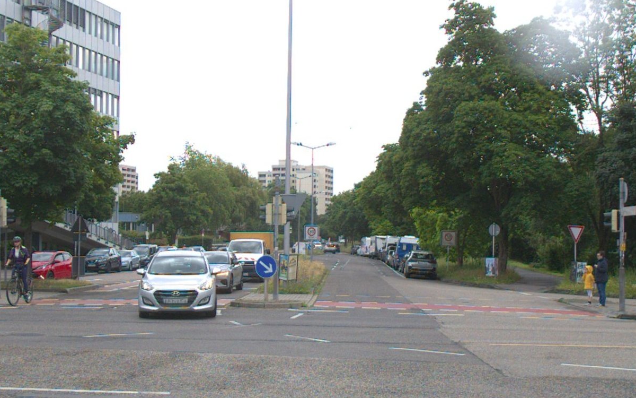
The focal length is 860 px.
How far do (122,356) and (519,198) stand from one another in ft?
112

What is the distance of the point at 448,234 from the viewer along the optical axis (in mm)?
54901

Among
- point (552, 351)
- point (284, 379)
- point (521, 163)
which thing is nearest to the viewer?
point (284, 379)

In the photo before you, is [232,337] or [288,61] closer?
[232,337]

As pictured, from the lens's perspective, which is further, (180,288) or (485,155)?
(485,155)

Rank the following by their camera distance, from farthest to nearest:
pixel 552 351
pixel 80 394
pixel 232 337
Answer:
pixel 232 337 > pixel 552 351 > pixel 80 394

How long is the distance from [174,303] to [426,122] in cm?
2869

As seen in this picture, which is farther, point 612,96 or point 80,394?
point 612,96

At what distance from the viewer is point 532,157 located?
140 feet

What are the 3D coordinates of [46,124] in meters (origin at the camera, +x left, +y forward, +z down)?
(9.24, 28.96, -2.41)

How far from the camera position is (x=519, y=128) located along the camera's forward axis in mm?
42795

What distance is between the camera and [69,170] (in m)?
29.9

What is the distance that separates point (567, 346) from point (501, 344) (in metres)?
1.02

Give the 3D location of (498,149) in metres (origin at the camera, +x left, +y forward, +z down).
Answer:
(-8.84, 42.36, -2.31)

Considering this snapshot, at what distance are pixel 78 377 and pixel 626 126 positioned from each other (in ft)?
119

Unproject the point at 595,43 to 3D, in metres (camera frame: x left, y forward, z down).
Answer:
(-13.67, 42.97, -7.28)

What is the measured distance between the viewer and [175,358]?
11.1 meters

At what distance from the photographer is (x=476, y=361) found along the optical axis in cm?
1134

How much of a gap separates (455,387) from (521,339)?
5751 mm

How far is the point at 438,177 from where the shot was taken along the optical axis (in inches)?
2014

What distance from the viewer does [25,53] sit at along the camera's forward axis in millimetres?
30370

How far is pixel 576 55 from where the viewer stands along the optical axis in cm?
4457

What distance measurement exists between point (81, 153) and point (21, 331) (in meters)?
15.8
